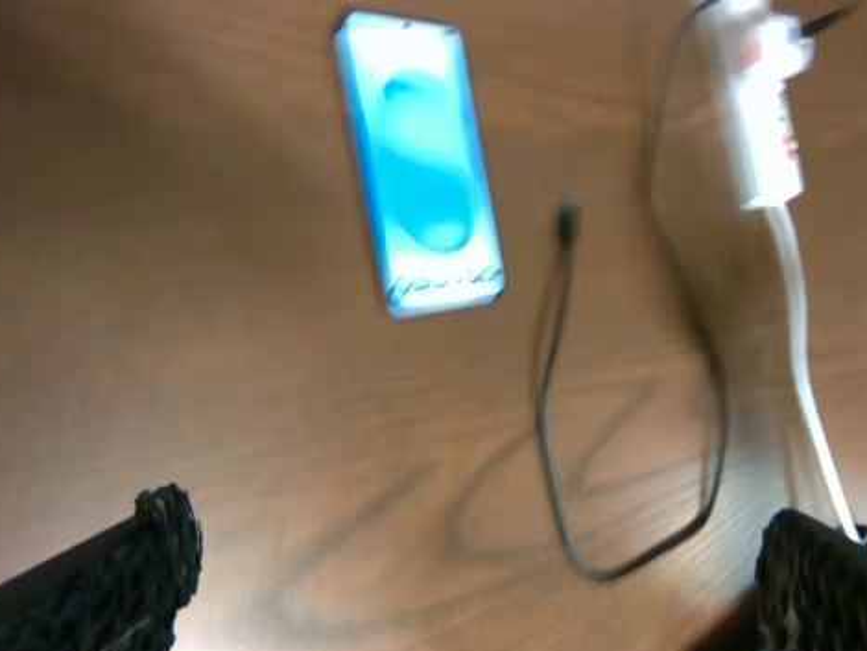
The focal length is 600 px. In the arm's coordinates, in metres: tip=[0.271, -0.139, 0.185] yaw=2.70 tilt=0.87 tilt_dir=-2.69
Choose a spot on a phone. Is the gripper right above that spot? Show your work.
Phone: at (421, 163)
Spot straight below the gripper: (196, 479)
Error right in the picture: about 0.095 m
Error up in the picture: about 0.163 m
Picture right, in the arm's axes = (cos(yaw), sin(yaw)) = (cos(2.70), sin(2.70)) = (-0.904, 0.427)
Picture up, in the arm's axes = (-sin(yaw), cos(yaw)) = (-0.427, -0.904)
Move = error right * picture right + error up * picture up = 0.095 * (-0.904, 0.427) + 0.163 * (-0.427, -0.904) = (-0.155, -0.107) m
Target = tip + move = (0.271, -0.139) + (-0.155, -0.107) = (0.116, -0.246) m
Distance to move = sqrt((-0.155)^2 + (-0.107)^2) = 0.188 m
Lined up (within 0.02 m)? 0.188 >= 0.02, so no
